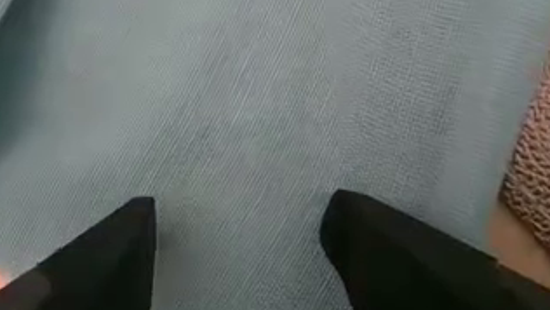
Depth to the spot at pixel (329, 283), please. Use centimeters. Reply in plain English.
The spot at pixel (329, 283) has a depth from the camera of 11.0 centimeters.
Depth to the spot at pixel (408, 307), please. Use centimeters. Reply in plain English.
The spot at pixel (408, 307) has a depth from the camera of 8.6 centimeters.
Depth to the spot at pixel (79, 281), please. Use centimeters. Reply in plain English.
The spot at pixel (79, 281) has a depth from the camera of 6.7 centimeters.
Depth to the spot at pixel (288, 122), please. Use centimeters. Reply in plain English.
The spot at pixel (288, 122) has a depth from the camera of 11.1 centimeters.
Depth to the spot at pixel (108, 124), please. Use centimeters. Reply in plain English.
The spot at pixel (108, 124) has a depth from the camera of 11.8 centimeters.
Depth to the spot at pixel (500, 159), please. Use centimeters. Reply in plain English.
The spot at pixel (500, 159) has a depth from the camera of 10.1 centimeters.
